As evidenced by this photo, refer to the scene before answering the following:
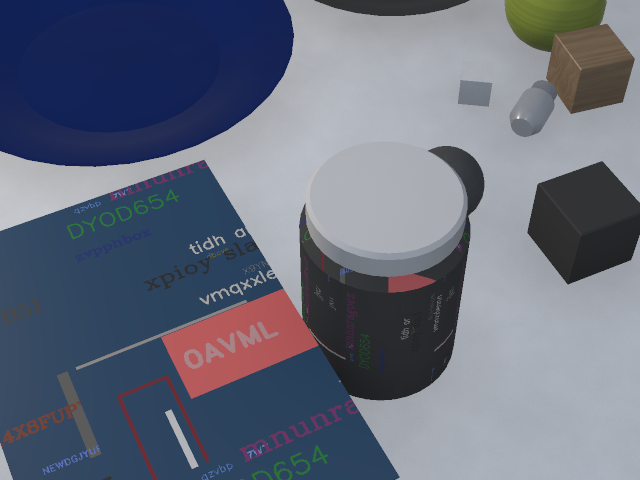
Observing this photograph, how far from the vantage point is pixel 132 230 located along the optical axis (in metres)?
0.545

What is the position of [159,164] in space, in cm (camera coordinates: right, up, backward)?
(-9.6, 4.5, -62.7)

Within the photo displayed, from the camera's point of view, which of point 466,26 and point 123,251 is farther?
point 466,26

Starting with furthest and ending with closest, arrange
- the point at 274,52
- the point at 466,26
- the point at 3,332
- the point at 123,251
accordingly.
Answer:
the point at 466,26, the point at 274,52, the point at 123,251, the point at 3,332

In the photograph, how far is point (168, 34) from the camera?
27.64 inches

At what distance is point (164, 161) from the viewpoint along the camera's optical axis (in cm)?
62.9

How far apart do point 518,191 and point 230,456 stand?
0.818ft

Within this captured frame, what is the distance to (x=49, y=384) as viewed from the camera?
48.3 cm

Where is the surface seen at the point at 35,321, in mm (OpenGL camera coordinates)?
(-138, -39, -507)

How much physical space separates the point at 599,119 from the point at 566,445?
0.772ft

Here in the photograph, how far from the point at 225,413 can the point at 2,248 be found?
6.12 inches

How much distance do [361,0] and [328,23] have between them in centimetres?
3.0

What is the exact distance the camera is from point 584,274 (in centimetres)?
56.3

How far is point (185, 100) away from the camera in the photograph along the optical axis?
658 mm

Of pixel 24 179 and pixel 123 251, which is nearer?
pixel 123 251

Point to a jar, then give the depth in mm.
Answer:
(384,266), 438 mm

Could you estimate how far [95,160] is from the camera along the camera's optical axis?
0.599 metres

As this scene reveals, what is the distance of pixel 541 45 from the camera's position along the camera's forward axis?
2.205ft
